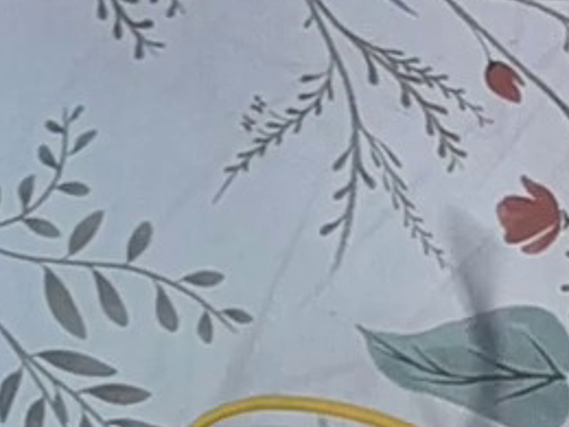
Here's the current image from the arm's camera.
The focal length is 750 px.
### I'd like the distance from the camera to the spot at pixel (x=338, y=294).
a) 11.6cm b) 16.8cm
a)

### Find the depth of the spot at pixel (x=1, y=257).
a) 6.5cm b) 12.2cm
b)

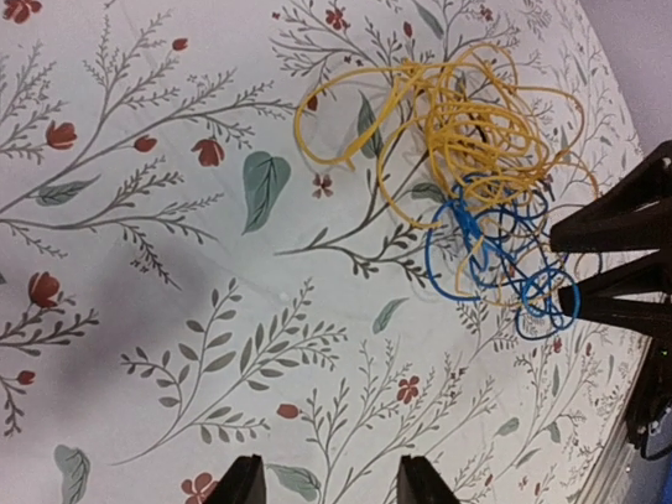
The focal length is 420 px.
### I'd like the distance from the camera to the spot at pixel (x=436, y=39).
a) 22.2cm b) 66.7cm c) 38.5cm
a)

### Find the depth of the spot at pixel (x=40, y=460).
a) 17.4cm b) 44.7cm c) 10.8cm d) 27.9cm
c)

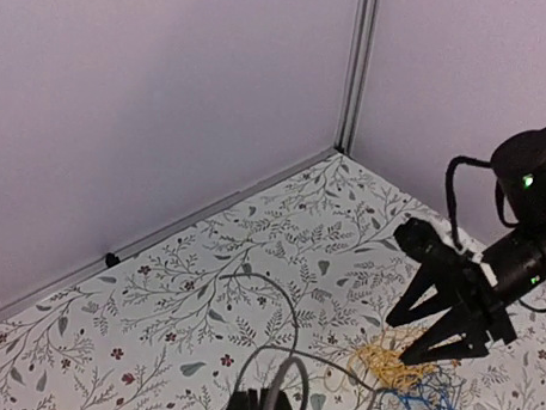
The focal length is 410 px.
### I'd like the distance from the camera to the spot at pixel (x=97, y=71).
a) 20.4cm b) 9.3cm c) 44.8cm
c)

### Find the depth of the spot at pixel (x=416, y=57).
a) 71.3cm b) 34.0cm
a)

